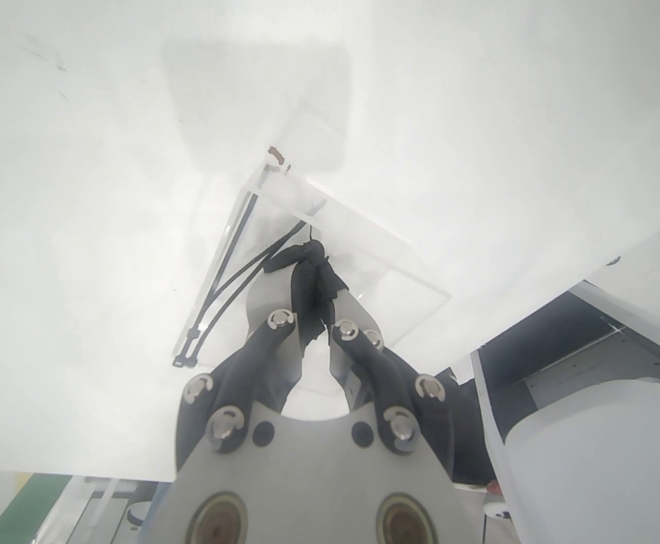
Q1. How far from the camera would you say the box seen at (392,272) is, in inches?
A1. 5.5 in

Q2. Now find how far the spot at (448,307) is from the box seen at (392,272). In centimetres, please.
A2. 5.6 cm

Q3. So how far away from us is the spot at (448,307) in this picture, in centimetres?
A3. 16.0 cm

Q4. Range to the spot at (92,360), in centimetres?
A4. 16.9 cm

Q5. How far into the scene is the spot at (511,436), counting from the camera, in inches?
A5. 8.9 in

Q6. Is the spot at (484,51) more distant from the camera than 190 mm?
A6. no

